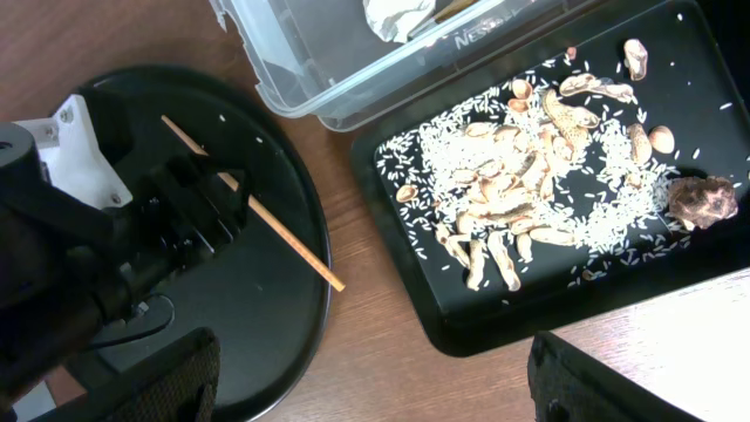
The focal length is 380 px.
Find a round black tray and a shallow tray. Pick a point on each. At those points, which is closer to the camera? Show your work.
Round black tray: at (253, 294), depth ≈ 36.3 cm
Shallow tray: at (485, 318), depth ≈ 31.2 cm
Compare the depths: 31.2 < 36.3
Closer to the camera: shallow tray
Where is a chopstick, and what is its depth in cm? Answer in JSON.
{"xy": [230, 181], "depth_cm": 30.7}
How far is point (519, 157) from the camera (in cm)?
29.1
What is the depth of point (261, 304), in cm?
36.2
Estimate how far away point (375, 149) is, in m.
0.32
